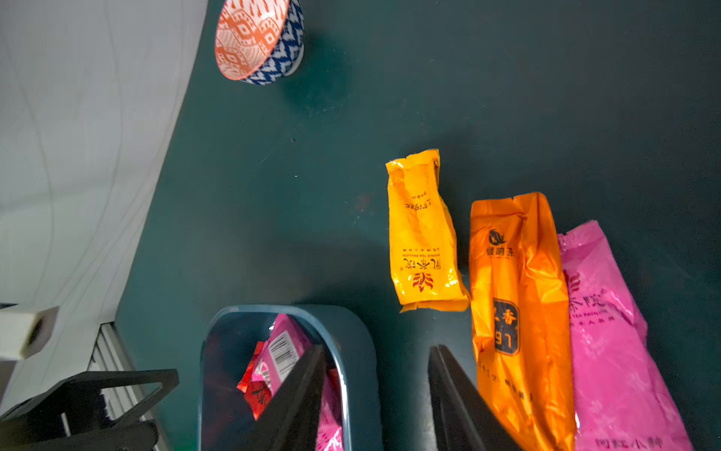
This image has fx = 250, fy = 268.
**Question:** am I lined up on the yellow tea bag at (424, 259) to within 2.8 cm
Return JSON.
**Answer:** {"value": false}

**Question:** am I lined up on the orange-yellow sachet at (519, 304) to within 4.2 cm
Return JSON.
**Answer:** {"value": false}

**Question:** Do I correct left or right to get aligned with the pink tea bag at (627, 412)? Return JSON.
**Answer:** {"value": "right"}

